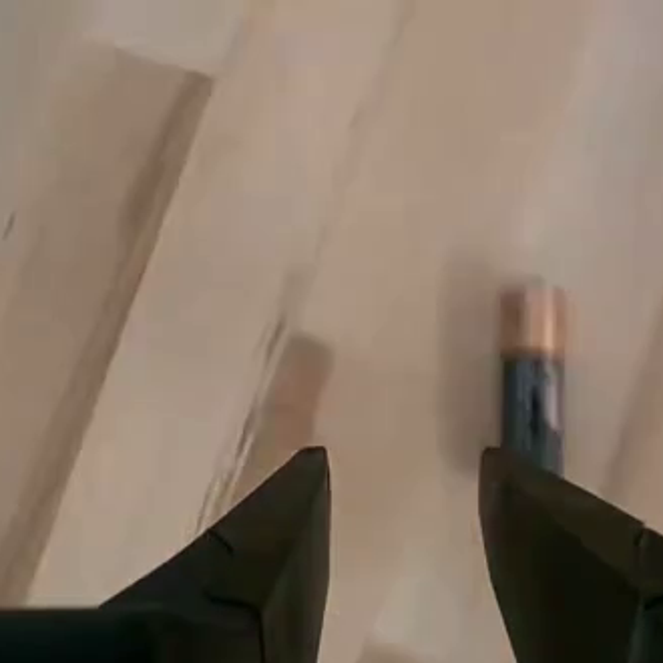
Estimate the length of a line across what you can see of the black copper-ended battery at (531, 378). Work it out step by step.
Physical size ≈ 1.4 cm
Edge pixels: (503, 378), (563, 378)
Apparent size = 563 - 503 = 60 px
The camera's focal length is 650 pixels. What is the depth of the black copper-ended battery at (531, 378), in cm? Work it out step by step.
Distance = focal length × physical size / apparent size = 650 × 1.4 / 60 = 15.2 cm
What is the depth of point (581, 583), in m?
0.07
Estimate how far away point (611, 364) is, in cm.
15.1
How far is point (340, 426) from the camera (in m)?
0.16
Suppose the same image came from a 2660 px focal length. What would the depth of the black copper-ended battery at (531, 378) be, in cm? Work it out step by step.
Distance = focal length × physical size / apparent size = 2660 × 1.4 / 60 = 62.1 cm
